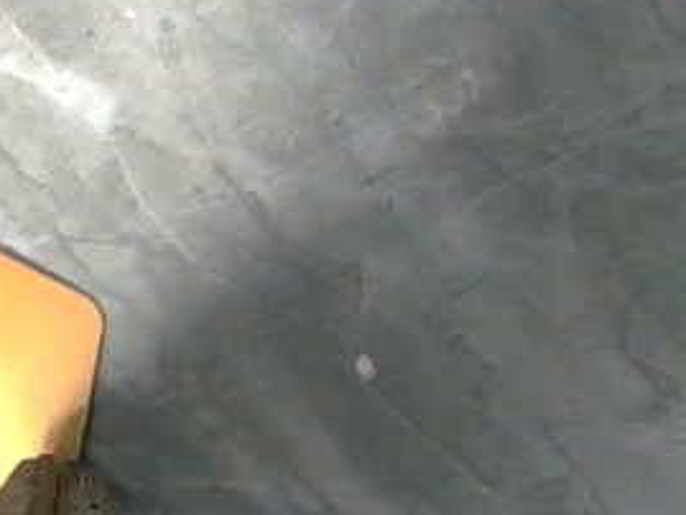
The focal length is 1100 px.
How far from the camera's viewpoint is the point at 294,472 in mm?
128

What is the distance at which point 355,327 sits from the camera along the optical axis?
0.380ft

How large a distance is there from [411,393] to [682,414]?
0.084 feet

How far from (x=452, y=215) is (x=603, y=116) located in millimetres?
16

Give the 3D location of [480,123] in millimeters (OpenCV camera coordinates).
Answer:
(11, -11, 102)

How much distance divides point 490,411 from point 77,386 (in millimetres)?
54

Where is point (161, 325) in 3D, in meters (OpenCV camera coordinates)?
(-0.021, 0.008, 0.128)

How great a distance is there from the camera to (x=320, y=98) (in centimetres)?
10.7

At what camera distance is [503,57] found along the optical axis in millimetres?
99

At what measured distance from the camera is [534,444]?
11.2 centimetres

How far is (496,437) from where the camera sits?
11.4cm

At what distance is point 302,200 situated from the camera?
0.369 feet

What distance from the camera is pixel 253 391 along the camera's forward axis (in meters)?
0.12

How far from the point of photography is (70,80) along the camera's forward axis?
11.9cm

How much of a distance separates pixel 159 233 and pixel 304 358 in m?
0.02

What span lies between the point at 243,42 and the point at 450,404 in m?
0.04

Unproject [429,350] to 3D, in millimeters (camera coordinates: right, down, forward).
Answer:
(8, 9, 113)
